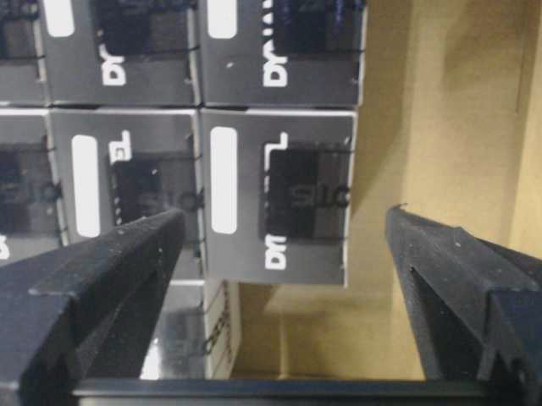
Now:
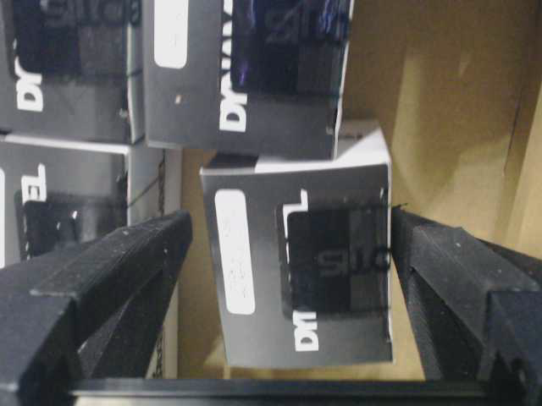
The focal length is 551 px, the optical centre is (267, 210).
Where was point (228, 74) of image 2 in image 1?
[269, 40]
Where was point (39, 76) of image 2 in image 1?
[120, 57]
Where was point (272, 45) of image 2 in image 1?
[303, 13]
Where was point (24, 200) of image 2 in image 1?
[112, 162]
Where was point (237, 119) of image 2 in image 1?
[278, 77]
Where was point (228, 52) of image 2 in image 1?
[269, 22]
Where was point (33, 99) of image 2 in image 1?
[116, 76]
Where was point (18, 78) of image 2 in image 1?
[103, 60]
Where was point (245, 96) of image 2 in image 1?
[285, 57]
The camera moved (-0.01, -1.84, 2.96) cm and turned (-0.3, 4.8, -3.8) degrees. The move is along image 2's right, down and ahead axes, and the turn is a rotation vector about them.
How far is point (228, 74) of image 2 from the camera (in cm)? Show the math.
In image 1: (269, 40)
Lens distortion: small
With the camera's turn undone = (269, 40) rotated by (0.3, -4.8, 3.8) degrees = (234, 35)
Disparity in y = 35 - 74 = -39 px
Pixels from centre = 35 - 210 = -175 px
Depth = (focal length * move down - pixels from centre * move ahead) / disparity = (551 * (-1.84) - (-175) * 2.96) / (-39) = (-1013.84 - (-518)) / (-39) = -495.84 / (-39) = 12.7 cm
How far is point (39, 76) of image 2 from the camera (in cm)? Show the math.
In image 1: (120, 57)
Lens distortion: small
With the camera's turn undone = (120, 57) rotated by (0.3, -4.8, 3.8) degrees = (80, 39)
Disparity in x = 80 - 39 = 41 px
Pixels from centre = 80 - 267 = -187 px
Depth = (focal length * move right - pixels from centre * move ahead) / disparity = (551 * (-0.01) - (-187) * 2.96) / 41 = (-5.51 - (-553.52)) / 41 = 548.01 / 41 = 13.4 cm
